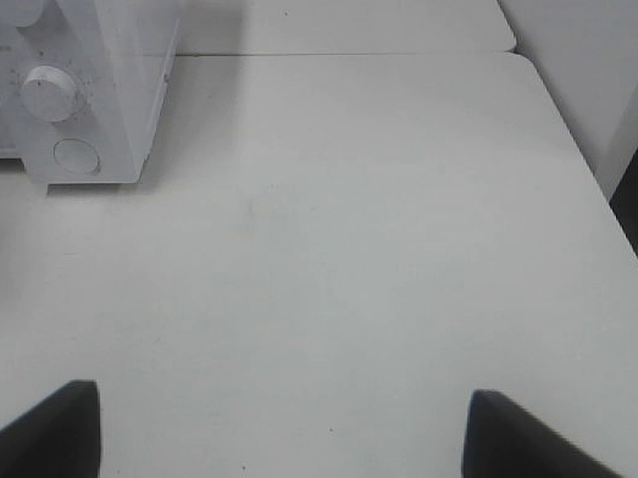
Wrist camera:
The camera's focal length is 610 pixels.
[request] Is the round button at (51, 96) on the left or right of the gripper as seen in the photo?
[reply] left
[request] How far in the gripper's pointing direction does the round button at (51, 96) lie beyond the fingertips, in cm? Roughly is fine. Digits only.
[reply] 36
